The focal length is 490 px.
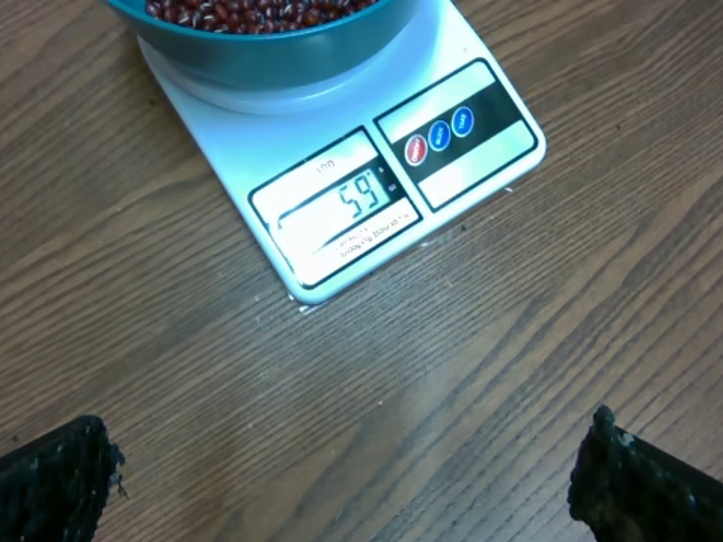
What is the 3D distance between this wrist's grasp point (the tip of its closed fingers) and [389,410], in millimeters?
145

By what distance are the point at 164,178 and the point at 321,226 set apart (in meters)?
0.090

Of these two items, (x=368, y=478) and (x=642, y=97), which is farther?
(x=642, y=97)

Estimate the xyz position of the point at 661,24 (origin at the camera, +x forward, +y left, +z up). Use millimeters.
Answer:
(282, -173, 142)

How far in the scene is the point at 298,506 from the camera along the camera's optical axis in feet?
0.741

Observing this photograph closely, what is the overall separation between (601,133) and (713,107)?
2.63 inches

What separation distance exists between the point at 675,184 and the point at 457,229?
122 millimetres

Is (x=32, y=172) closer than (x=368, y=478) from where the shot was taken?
No

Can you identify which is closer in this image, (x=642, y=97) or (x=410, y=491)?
(x=410, y=491)

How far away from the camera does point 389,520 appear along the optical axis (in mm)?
226

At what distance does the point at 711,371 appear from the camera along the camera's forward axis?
245 mm

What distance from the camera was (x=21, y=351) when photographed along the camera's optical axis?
0.234 meters

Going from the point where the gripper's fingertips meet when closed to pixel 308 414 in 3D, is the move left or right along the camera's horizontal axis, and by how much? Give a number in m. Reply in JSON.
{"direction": "left", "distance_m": 0.023}

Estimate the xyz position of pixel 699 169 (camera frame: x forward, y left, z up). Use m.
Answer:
(0.266, -0.183, 0.055)

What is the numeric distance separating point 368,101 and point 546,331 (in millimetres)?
145

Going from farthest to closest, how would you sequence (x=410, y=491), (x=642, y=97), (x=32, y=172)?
(x=642, y=97) → (x=32, y=172) → (x=410, y=491)

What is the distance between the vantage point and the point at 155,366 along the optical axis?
235 mm

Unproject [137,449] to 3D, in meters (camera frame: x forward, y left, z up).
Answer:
(0.228, 0.106, -0.084)

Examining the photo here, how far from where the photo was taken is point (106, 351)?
0.236 metres

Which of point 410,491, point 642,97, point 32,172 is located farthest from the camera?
point 642,97

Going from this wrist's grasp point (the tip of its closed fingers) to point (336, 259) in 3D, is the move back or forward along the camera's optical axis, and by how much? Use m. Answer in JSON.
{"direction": "forward", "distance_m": 0.137}

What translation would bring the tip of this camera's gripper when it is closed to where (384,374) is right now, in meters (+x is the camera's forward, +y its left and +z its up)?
(0.144, -0.014, -0.016)

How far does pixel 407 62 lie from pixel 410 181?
62 mm

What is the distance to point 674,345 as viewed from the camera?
247 mm

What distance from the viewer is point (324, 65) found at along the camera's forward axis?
0.632 ft

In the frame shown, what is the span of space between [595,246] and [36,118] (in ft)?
0.998

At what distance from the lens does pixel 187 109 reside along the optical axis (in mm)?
238
